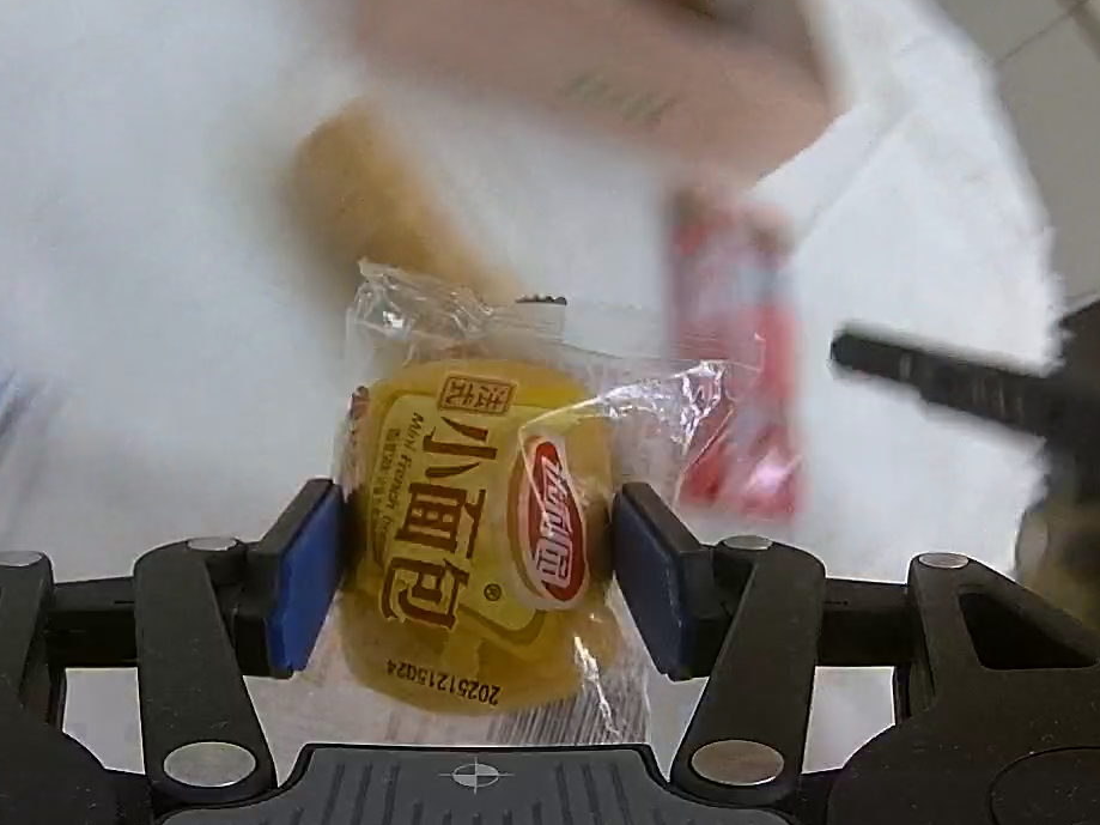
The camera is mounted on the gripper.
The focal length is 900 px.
1. how wide the yellow mini bread packet @ <479, 467> is? Use m.
Somewhere near 0.037 m.
2. How much is the distance from the red packet @ <724, 246> to the pink box @ <625, 61>? Use m.
I get 0.095 m.
3. The yellow mini bread packet @ <479, 467> vs the pink box, which is nearer the lens?
The yellow mini bread packet, by the look of it.
4. Compute the real length of the yellow mini bread packet @ <479, 467>. Use m.
Around 0.055 m long.
5. How far does the camera sit from the red packet @ <724, 246>? Use m.
The red packet @ <724, 246> sits about 0.378 m away.
